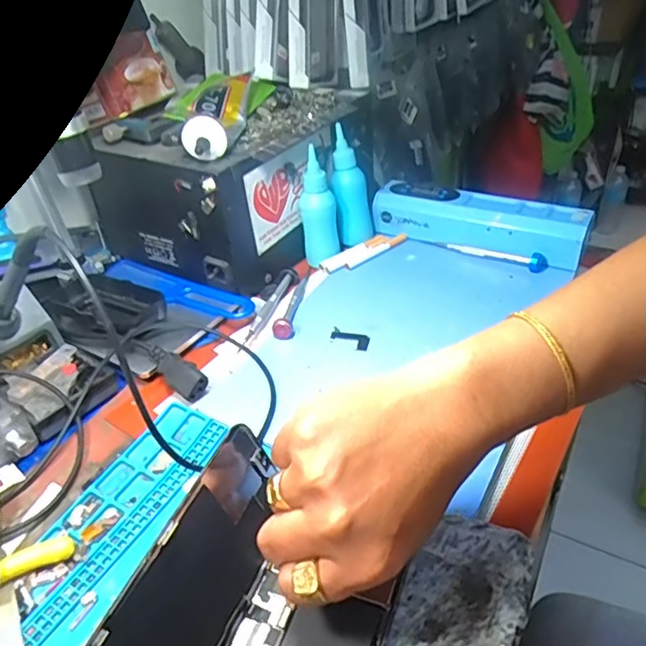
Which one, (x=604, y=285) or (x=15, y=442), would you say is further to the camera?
(x=15, y=442)

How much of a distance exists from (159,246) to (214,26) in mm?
262

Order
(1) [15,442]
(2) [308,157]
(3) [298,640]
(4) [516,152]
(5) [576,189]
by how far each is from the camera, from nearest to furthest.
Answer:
(3) [298,640], (1) [15,442], (2) [308,157], (4) [516,152], (5) [576,189]

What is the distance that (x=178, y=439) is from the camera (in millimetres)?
400

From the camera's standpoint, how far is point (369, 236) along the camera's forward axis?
23.81 inches

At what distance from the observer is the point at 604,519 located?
119.5 cm

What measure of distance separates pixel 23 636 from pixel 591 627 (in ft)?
1.539

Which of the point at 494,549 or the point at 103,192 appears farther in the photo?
the point at 103,192

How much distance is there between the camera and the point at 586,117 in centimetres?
167.8

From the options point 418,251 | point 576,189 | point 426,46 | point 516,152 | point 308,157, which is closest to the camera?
point 308,157

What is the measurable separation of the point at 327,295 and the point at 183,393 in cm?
16.1

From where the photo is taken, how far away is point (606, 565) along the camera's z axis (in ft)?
3.796

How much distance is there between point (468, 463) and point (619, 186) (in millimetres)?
2166

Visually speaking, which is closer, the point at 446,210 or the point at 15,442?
the point at 15,442

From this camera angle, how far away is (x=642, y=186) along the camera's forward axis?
227.3 centimetres

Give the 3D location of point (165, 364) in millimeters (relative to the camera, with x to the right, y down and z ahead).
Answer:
(-123, 32, 445)

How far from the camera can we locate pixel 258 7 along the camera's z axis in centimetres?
57.3

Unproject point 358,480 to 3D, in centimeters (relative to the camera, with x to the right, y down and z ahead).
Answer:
(1.6, 6.9, 25.1)

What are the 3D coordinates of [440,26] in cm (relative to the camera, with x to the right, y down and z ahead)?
(21.4, -53.8, 103.6)

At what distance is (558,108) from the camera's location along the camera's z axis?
60.87 inches

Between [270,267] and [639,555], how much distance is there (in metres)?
1.053

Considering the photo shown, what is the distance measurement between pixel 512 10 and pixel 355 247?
1.066 metres

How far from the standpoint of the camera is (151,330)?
48.2cm
